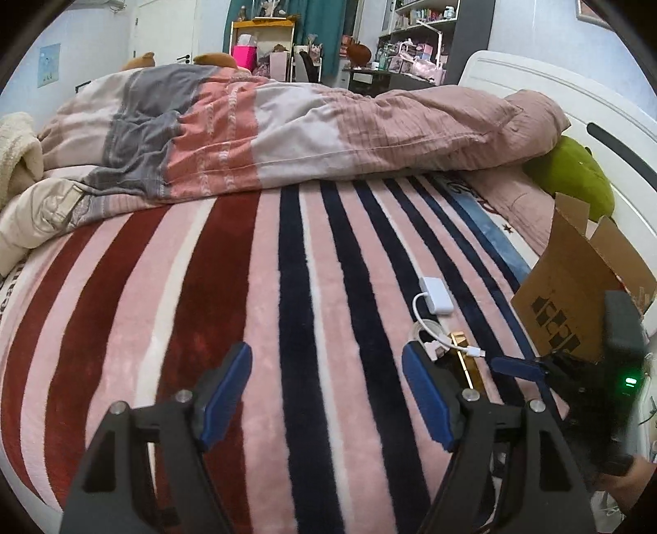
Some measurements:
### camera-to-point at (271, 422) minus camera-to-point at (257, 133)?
about -19.9 cm

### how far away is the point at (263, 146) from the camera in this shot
about 35.7 cm

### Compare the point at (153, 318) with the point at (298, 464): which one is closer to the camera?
the point at (298, 464)

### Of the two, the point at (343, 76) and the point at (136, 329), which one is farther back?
the point at (343, 76)

